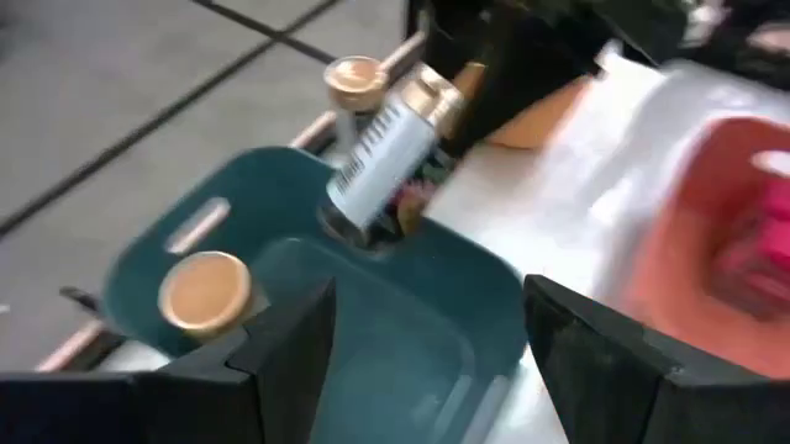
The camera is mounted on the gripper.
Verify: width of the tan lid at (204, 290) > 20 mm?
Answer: Yes.
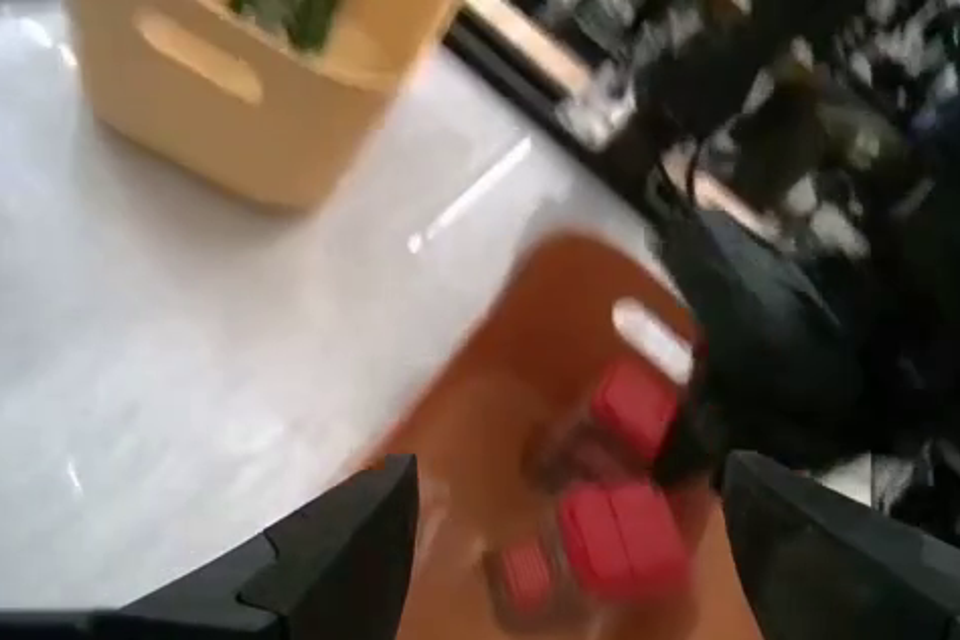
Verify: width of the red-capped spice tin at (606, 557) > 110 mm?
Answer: No.
